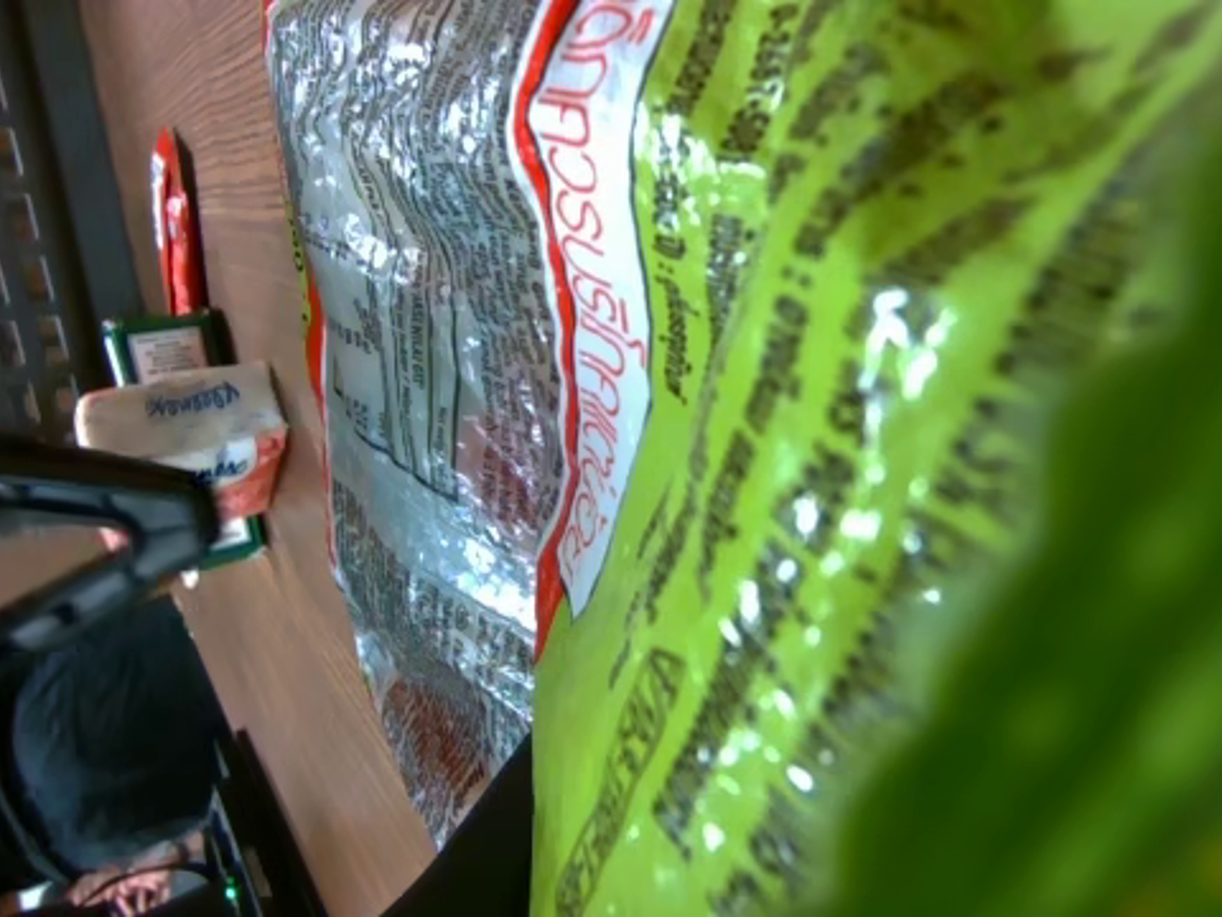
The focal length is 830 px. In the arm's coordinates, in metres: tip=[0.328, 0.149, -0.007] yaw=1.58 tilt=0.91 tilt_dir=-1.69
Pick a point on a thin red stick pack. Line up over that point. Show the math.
Thin red stick pack: at (174, 217)
Where the gripper would land: (637, 759)
Gap right in the image ≈ -0.292 m
Gap up in the image ≈ 0.049 m
Image right, in the arm's axes = (cos(yaw), sin(yaw)) = (cos(1.58), sin(1.58)) = (-0.009, 1.000)
Image up, in the arm's axes = (-sin(yaw), cos(yaw)) = (-1.000, -0.009)
Move = gap right × image right + gap up × image up = -0.292 × (-0.009, 1.000) + 0.049 × (-1.000, -0.009) = (-0.046, -0.292) m
New position = tip + move = (0.328, 0.149) + (-0.046, -0.292) = (0.282, -0.143) m
Length of the move = √((-0.046)² + (-0.292)²) = 0.296 m
Lined up before moving (within 0.02 m)? 0.296 ≥ 0.02, so no
